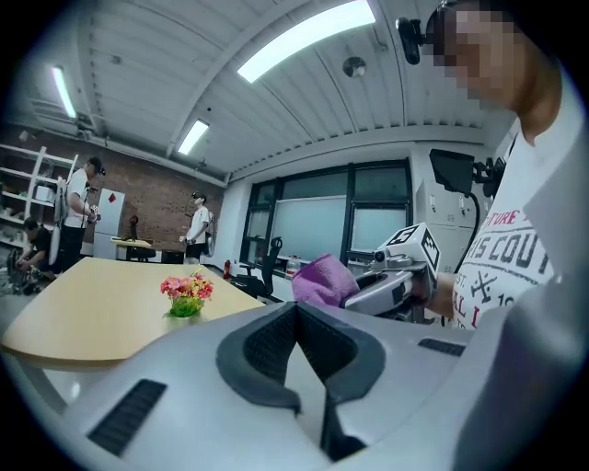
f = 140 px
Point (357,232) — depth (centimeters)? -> 217.0 centimeters.
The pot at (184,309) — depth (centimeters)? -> 33.4 centimeters.
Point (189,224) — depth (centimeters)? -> 348.2 centimeters.
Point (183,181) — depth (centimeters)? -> 322.3 centimeters.
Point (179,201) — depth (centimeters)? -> 319.5 centimeters.
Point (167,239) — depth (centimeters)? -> 299.1 centimeters.
